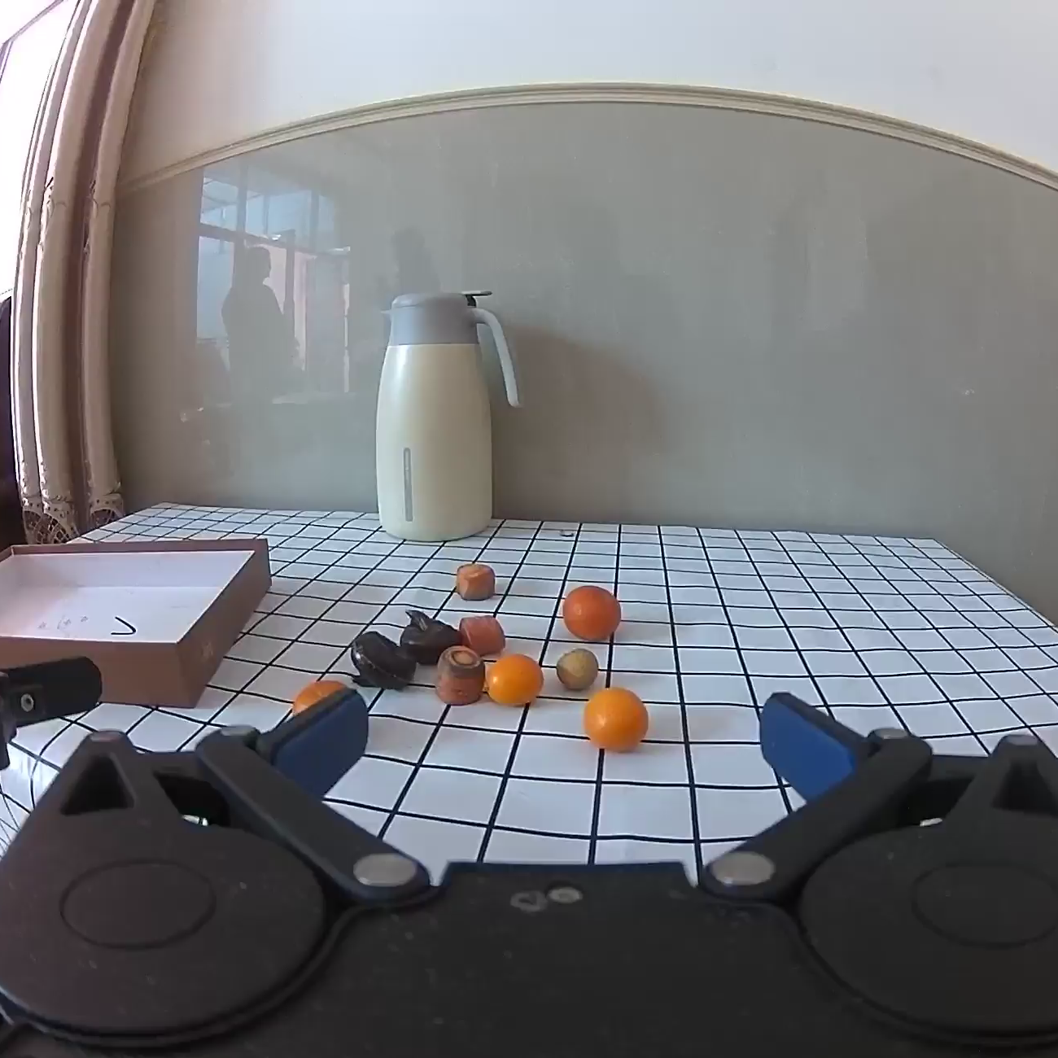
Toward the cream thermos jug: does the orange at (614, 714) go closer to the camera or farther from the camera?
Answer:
farther
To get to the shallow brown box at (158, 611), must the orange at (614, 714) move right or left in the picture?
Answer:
left
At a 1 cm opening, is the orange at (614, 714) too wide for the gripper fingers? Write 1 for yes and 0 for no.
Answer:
1
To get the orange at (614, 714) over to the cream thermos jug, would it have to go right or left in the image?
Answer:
left
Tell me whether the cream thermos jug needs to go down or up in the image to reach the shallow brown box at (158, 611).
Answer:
down
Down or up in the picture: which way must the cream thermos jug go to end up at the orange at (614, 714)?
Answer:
down
